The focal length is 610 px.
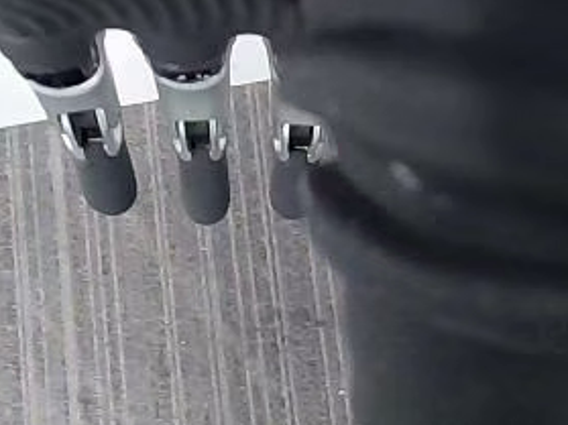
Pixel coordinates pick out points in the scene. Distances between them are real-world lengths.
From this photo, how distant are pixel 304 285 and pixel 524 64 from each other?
579mm

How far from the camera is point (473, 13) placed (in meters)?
0.063

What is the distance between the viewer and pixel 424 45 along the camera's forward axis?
6.7 centimetres

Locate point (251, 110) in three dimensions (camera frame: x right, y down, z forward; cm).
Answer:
(-3.3, -10.8, 68.2)

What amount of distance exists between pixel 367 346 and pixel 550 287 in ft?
0.079

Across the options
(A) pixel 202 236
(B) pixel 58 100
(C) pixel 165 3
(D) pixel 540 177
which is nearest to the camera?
(D) pixel 540 177

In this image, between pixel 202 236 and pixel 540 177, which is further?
pixel 202 236

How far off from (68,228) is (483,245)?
659 millimetres

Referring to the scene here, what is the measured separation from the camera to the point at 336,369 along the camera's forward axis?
60.5cm

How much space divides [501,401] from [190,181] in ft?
0.584

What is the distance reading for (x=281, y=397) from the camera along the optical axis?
1.992 feet

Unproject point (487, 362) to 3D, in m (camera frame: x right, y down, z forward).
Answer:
(0.025, 0.018, 0.072)

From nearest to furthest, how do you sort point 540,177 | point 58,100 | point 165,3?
point 540,177 < point 165,3 < point 58,100

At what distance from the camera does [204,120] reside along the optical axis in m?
0.180

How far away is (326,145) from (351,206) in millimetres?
11

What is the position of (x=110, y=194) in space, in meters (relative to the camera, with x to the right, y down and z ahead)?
(-0.056, -0.005, 0.207)

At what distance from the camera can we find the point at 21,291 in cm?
66.9

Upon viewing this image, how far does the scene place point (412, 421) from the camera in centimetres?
7.8

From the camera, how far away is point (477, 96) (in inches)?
2.59

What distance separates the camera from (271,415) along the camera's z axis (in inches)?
23.79

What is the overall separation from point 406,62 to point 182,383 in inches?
23.61

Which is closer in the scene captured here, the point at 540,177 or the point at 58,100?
the point at 540,177
